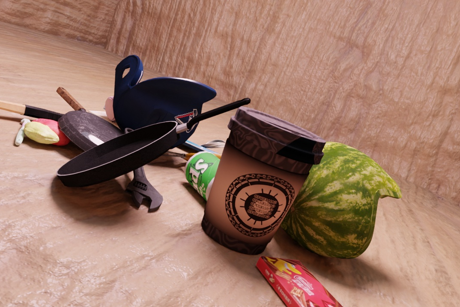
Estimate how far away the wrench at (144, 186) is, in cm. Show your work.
Opposite edges: (133, 170), (158, 209)
Real size parallel to the image plane ≈ 9.4 cm
Size in the image = √((158 − 133)² + (209 − 170)²) = 46 px
Focal length ≈ 390 px
Distance from the camera = focal length × real size ÷ size in the image = 390 × 9.4 ÷ 46 = 79.7 cm
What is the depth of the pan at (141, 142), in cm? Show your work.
Opposite edges: (61, 182), (250, 98)
Real size parallel to the image plane ≈ 35.8 cm
Size in the image = √((250 − 61)² + (182 − 98)²) = 207 px
Distance from the camera = focal length × real size ÷ size in the image = 390 × 35.8 ÷ 207 = 67.4 cm
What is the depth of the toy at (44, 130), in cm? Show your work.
Opposite edges: (24, 133), (69, 139)
Real size parallel to the image plane ≈ 9.8 cm
Size in the image = √((69 − 24)² + (139 − 133)²) = 45 px
Distance from the camera = focal length × real size ÷ size in the image = 390 × 9.8 ÷ 45 = 84.9 cm
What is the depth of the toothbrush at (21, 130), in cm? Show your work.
Opposite edges: (26, 118), (15, 145)
Real size parallel to the image plane ≈ 6.2 cm
Size in the image = √((26 − 15)² + (145 − 118)²) = 29 px
Distance from the camera = focal length × real size ÷ size in the image = 390 × 6.2 ÷ 29 = 83.4 cm
